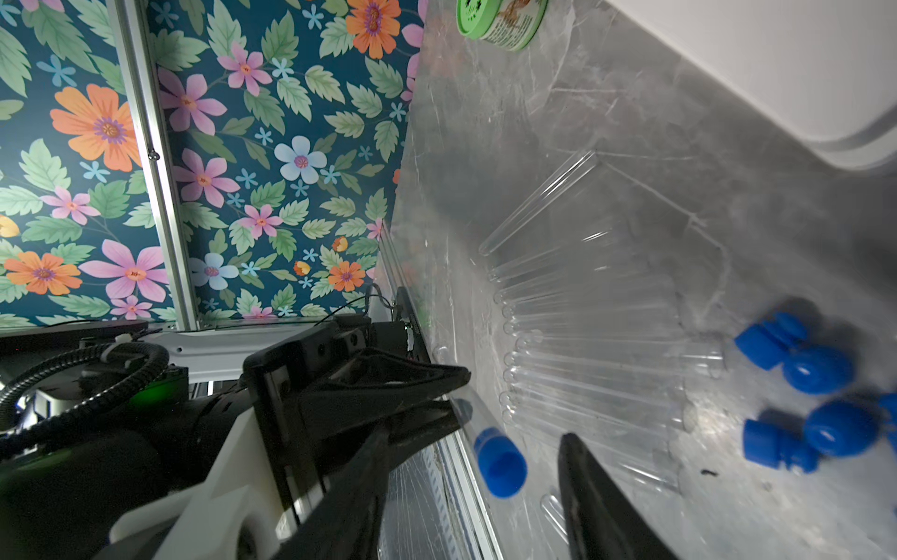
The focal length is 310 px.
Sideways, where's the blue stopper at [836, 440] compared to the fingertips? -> 124 millimeters to the right
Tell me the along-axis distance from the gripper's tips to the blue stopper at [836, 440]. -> 9 millimeters
